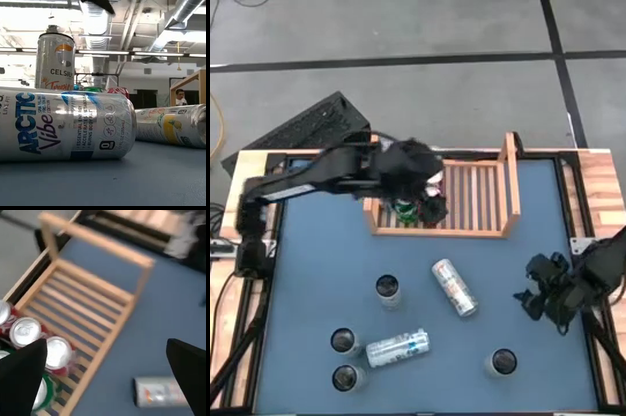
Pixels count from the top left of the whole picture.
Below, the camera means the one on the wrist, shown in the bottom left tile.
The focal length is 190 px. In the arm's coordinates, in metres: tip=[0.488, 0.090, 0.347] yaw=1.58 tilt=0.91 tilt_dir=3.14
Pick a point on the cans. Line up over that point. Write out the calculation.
Cans: at (14, 333)
Spot straight below the gripper: (92, 407)
Error right in the image ≈ -0.140 m
Error up in the image ≈ 0.102 m
Image right, in the arm's axes = (cos(yaw), sin(yaw)) = (cos(1.58), sin(1.58)) = (-0.009, 1.000)
Image up, in the arm's axes = (-sin(yaw), cos(yaw)) = (-1.000, -0.009)
Move = error right × image right + error up × image up = -0.140 × (-0.009, 1.000) + 0.102 × (-1.000, -0.009) = (-0.101, -0.141) m
New position = tip + move = (0.488, 0.090) + (-0.101, -0.141) = (0.387, -0.051) m
Distance to move = √((-0.101)² + (-0.141)²) = 0.173 m
Lined up to begin with (within 0.02 m)? 0.173 ≥ 0.02, so no
